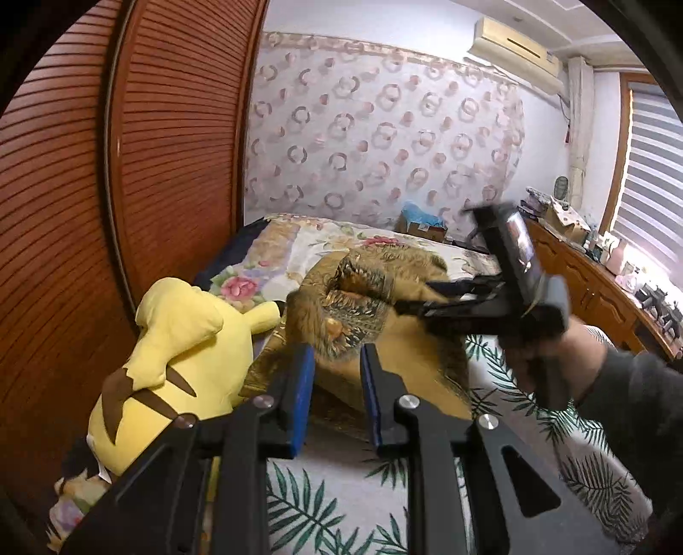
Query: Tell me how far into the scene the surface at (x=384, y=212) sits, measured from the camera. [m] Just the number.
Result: 2.007
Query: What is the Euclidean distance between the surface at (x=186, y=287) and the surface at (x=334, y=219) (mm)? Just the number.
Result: 1773
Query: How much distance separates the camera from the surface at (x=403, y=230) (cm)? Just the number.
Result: 190.8
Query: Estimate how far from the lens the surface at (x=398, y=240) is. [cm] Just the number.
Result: 132.5
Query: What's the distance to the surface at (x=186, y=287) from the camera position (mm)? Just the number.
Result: 363
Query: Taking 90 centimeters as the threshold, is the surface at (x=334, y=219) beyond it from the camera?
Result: Yes.
